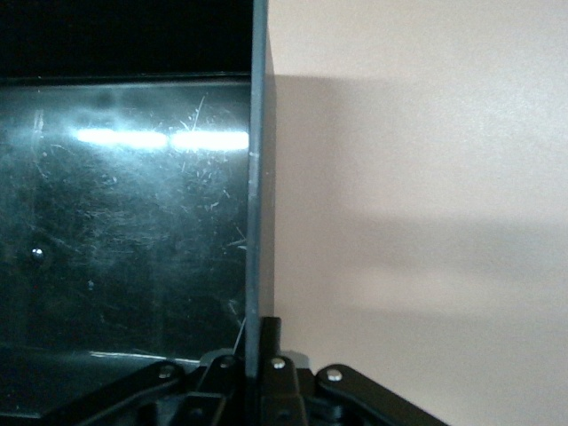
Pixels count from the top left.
(1) camera to the box near 123,223 distance pls
(in millimeters) Format: JSON
Solution: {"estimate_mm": 212}
(2) Please report the distance between the lens and the spot at 12,289. (in millimeters) Format: JSON
Solution: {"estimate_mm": 222}
(3) Based on this photo, what's the distance between the box near 123,223 and the spot at 12,289 (millimeters)? Format: JSON
Solution: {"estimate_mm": 90}
(4) please estimate depth for the spot at 290,137
(in millimeters) Format: JSON
Solution: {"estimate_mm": 195}
(5) If you measured straight from the spot at 290,137 to the spot at 504,210 with a ruler, what would you get (millimeters)? Format: JSON
Solution: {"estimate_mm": 128}
(6) Can you tell how far the spot at 188,248 is from the camera (millimeters)? Format: JSON
Solution: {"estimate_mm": 208}
(7) In this picture, how far from the camera is the spot at 106,374 (millimeters)? Format: JSON
Solution: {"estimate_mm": 216}
(8) Along the viewing direction, how far away is the spot at 504,210 (millimeters)? Format: JSON
Solution: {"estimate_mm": 192}
